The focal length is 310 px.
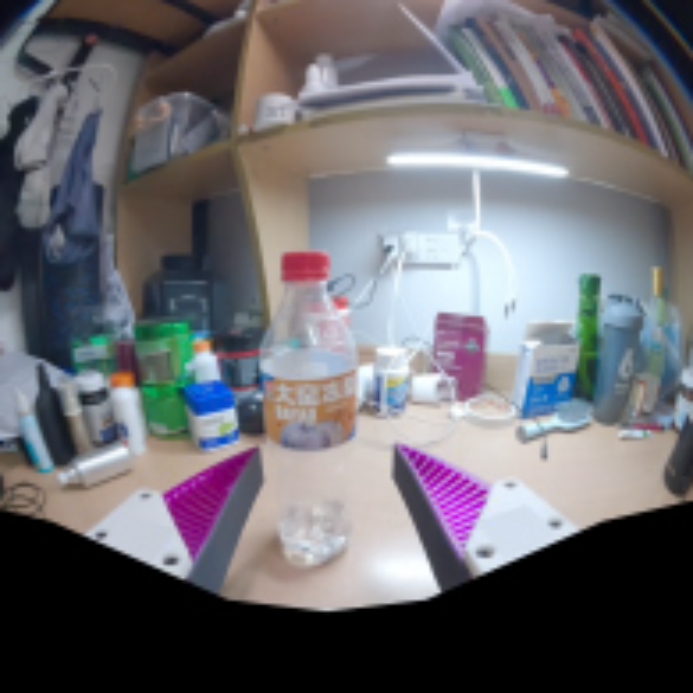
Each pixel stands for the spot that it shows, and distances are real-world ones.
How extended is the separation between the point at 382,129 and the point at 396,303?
447mm

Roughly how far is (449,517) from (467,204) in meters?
0.74

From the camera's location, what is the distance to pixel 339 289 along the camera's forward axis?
797mm

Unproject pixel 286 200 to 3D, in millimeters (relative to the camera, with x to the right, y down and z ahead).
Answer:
(-118, -288, 560)

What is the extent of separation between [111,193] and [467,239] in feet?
3.02

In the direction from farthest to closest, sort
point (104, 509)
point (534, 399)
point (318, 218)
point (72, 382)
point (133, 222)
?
point (318, 218)
point (133, 222)
point (534, 399)
point (72, 382)
point (104, 509)

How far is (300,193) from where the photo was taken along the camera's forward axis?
60.8 cm

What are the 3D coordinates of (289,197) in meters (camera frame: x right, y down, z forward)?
(-0.113, -0.302, 0.572)

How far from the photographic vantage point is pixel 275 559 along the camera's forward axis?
0.730 feet

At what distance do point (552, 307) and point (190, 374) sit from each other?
79.3 centimetres

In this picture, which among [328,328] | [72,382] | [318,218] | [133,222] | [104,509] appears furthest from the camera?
[318,218]

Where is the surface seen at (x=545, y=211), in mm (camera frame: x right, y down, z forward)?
(493, -318, 586)

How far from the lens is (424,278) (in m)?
0.73

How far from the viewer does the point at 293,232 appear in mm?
597

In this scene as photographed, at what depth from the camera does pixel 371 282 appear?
77.3 centimetres

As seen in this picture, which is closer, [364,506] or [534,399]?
[364,506]

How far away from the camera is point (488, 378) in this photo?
58.8 centimetres

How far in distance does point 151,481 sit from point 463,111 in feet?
2.02

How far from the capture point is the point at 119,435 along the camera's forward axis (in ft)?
1.09

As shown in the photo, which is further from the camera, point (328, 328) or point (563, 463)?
point (563, 463)

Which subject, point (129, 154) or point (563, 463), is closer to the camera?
point (563, 463)

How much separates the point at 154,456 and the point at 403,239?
2.134ft

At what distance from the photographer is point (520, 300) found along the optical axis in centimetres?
67.0
